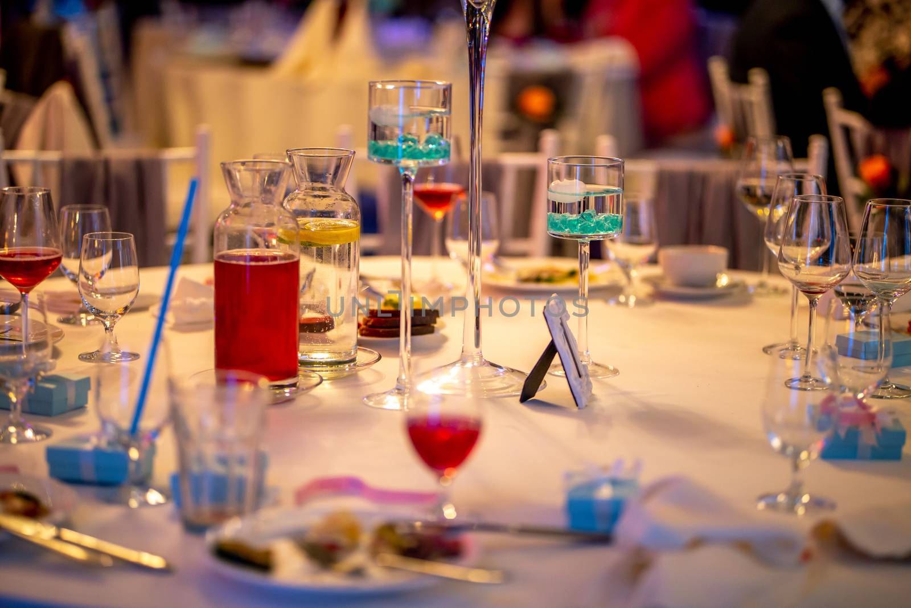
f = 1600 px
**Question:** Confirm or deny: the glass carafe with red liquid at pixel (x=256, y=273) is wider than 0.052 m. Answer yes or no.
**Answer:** Yes

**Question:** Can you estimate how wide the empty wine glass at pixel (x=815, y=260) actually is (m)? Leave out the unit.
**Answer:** 0.08

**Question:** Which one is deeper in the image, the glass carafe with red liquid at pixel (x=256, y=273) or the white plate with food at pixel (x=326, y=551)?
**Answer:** glass carafe with red liquid

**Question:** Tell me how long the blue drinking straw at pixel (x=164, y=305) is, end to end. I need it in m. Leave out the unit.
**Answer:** 0.24

